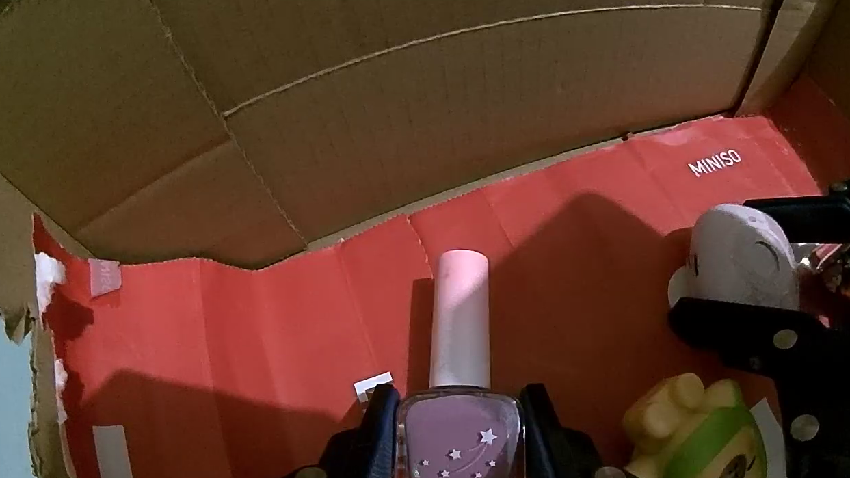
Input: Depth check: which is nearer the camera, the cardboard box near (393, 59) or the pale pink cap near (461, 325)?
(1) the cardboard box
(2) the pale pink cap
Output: 1
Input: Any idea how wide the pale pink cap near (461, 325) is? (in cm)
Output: 1.6 centimetres.
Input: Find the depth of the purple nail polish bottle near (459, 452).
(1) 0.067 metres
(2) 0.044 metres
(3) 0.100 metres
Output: 3
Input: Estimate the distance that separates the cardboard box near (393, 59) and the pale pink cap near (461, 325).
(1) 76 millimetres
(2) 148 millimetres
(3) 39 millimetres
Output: 1
